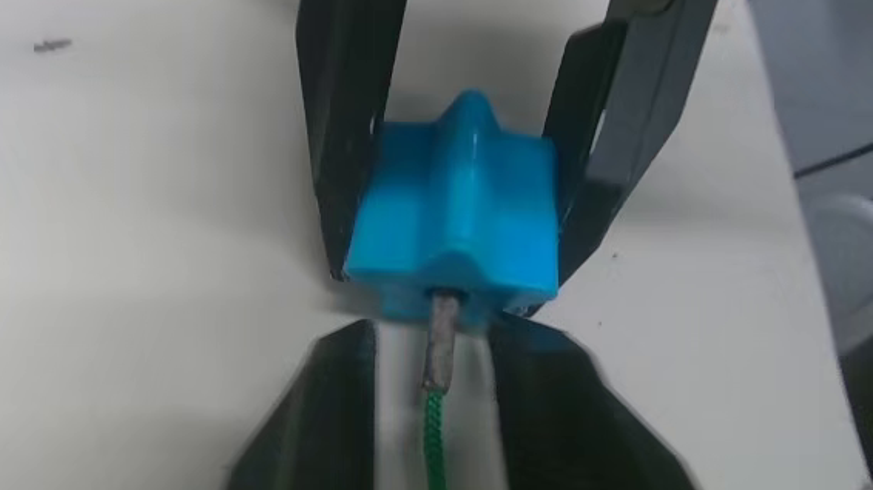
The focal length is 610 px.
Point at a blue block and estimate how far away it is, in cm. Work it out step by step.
Location: (457, 211)
Endpoints: (360, 208), (554, 208)
Size in the image = 554 − 360 = 194 px
Physical size ≈ 3.0 cm
Depth = focal length × physical size ÷ size in the image = 610 × 3.0 ÷ 194 = 9.4 cm
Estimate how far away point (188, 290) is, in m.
0.108
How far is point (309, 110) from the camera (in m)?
0.092
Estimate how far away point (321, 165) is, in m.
0.091
